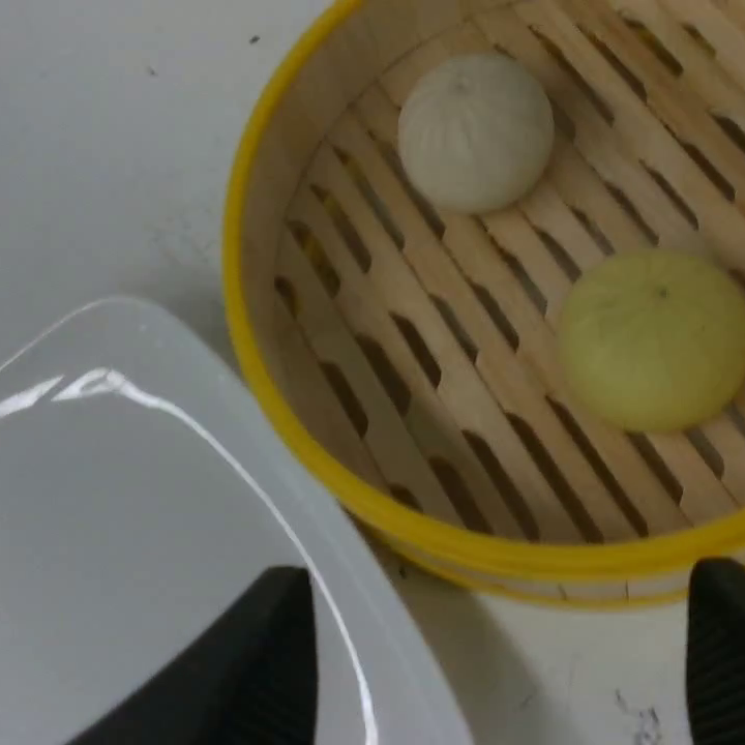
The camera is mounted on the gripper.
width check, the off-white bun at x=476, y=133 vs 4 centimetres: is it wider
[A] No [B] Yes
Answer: [B] Yes
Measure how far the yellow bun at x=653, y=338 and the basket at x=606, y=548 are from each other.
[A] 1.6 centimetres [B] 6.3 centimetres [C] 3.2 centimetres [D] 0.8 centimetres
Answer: [B] 6.3 centimetres
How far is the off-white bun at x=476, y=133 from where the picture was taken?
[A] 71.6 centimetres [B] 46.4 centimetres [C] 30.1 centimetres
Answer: [C] 30.1 centimetres
